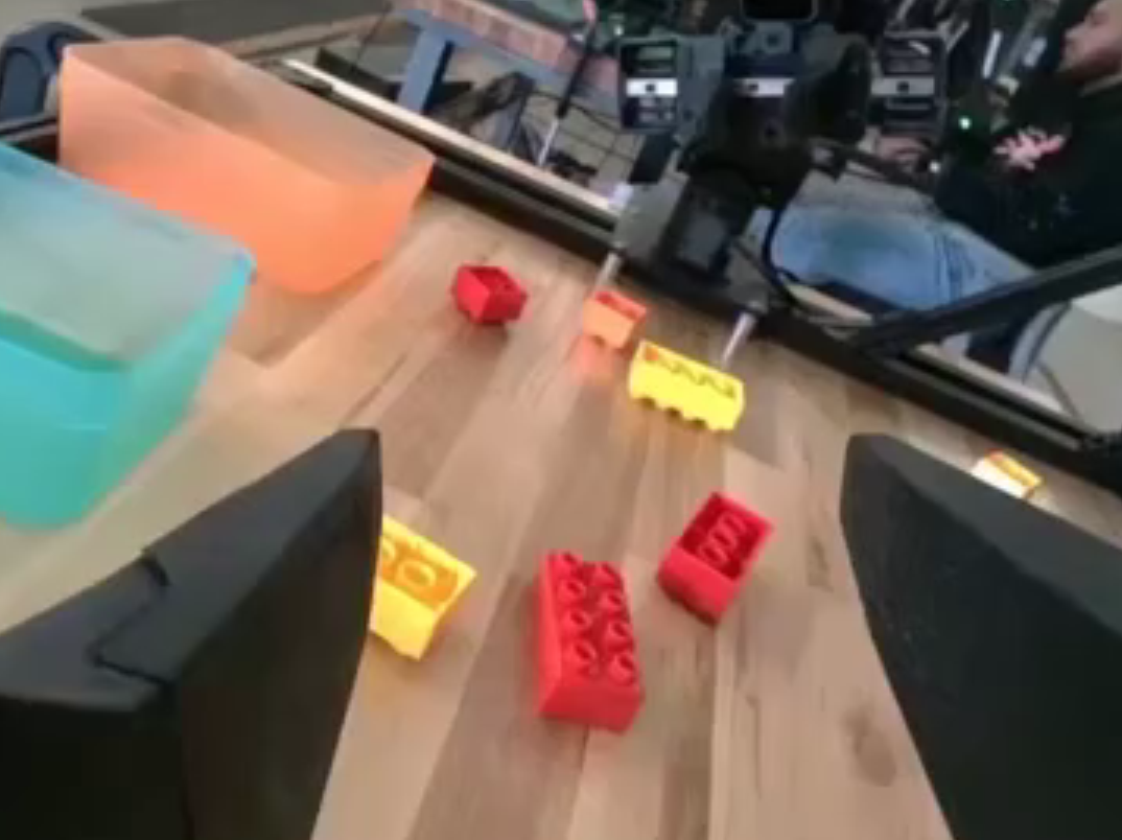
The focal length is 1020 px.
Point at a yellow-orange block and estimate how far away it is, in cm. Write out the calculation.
Location: (675, 380)
Edges: (630, 365), (741, 410)
Size in the image = √((741 - 630)² + (410 - 365)²) = 120 px
Physical size ≈ 6.8 cm
Depth = focal length × physical size / size in the image = 1020 × 6.8 / 120 = 57.8 cm
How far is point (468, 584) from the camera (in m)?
0.346
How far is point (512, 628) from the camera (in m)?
0.369
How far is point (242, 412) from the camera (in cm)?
42.3
